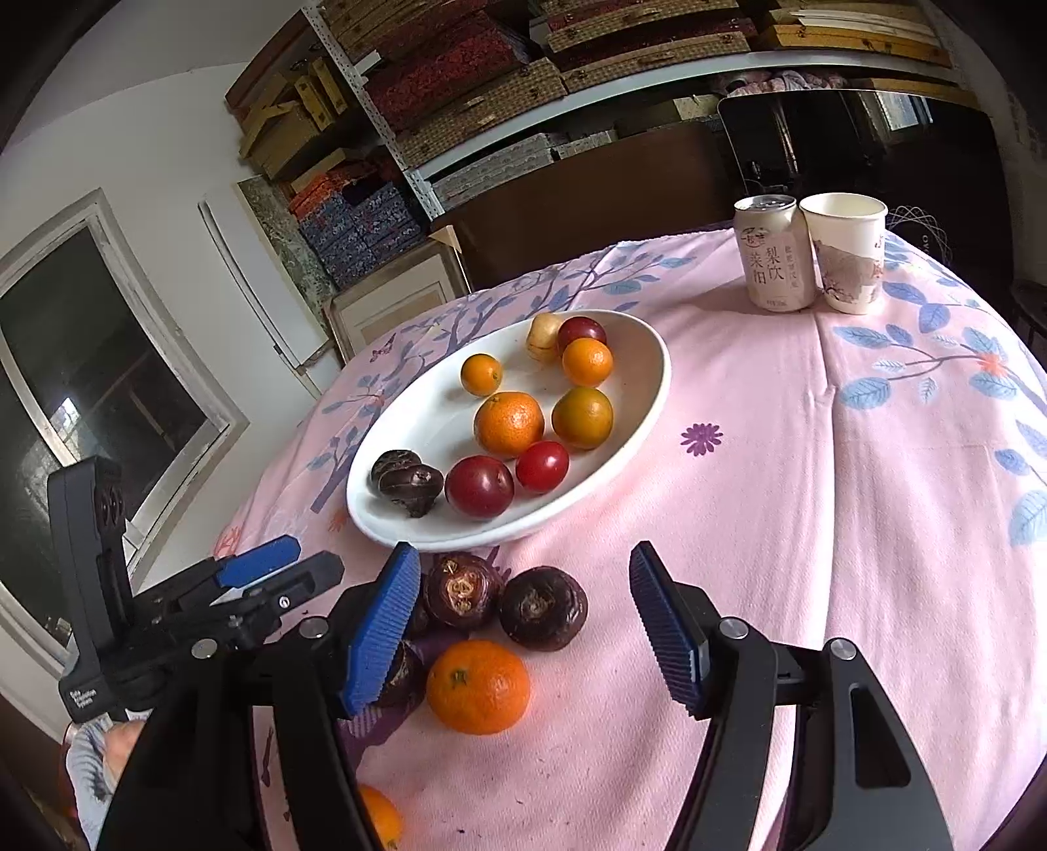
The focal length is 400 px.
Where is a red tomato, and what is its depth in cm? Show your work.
Position in the image: (543, 465)
Edge pixels: (523, 486), (563, 446)
Size in pixels = sqrt((563 - 523)^2 + (486 - 446)^2) = 57 px
Physical size: about 3.1 cm
Distance = focal length * physical size / size in pixels = 400 * 3.1 / 57 = 21.8 cm
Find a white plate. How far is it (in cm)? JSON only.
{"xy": [430, 417], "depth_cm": 36.5}
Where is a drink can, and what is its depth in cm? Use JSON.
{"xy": [772, 237], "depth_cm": 22.8}
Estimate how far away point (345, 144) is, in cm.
117.2
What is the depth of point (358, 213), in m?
1.23
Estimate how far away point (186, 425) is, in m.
1.05
